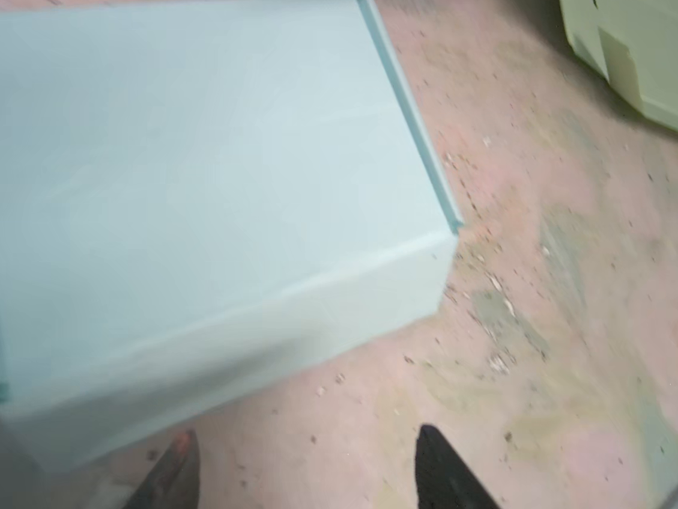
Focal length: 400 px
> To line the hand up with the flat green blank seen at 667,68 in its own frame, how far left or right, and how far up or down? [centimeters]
Right 27.8 cm, then up 4.2 cm.
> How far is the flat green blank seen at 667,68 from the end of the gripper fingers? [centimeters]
37.9 cm.
